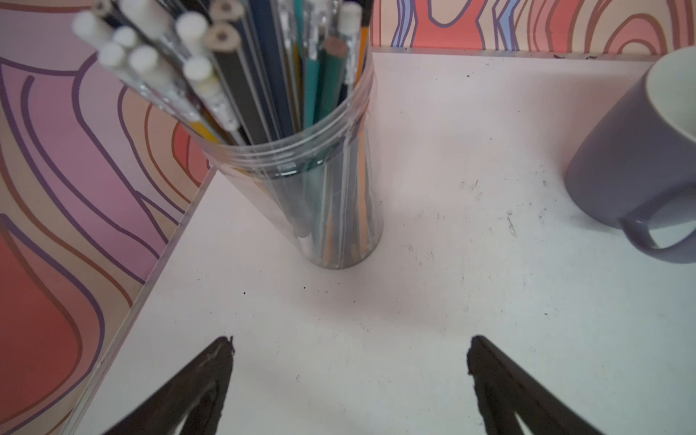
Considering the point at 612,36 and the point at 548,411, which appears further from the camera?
the point at 612,36

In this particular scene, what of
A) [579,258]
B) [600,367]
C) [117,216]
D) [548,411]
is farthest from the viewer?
[117,216]

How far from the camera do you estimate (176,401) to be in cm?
6.7

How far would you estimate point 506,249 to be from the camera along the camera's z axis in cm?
20.0

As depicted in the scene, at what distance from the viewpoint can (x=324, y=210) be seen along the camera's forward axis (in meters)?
0.139

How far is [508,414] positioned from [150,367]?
257 millimetres

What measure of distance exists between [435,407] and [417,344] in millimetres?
36

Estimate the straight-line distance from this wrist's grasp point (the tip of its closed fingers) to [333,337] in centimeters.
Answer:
10.7

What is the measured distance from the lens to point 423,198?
0.755 feet

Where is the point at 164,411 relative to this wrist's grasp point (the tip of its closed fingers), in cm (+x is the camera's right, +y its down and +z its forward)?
(-4.7, -0.3, -3.1)

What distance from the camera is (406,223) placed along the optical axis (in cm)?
22.2

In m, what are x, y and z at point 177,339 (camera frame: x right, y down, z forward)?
(-0.148, 0.101, 0.209)

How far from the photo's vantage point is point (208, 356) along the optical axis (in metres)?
0.083

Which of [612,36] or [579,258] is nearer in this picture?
[579,258]

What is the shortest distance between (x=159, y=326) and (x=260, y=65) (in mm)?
246

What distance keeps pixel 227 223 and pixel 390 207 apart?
0.167 meters

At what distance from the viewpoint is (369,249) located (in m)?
0.207

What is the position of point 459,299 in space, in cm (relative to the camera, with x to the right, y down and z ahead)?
(8.5, 6.3, 19.0)

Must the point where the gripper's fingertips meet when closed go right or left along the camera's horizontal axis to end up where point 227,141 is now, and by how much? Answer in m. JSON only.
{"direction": "left", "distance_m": 0.042}

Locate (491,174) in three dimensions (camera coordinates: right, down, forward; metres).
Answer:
(0.133, -0.034, 0.230)

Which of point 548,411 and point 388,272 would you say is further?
point 388,272

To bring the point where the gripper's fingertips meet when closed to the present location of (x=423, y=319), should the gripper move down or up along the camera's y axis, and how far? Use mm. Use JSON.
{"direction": "down", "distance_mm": 25}

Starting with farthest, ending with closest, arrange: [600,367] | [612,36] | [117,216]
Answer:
[612,36], [117,216], [600,367]

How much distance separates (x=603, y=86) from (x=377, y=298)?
310 millimetres

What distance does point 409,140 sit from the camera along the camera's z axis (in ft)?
0.856

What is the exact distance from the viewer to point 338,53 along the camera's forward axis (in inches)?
2.80
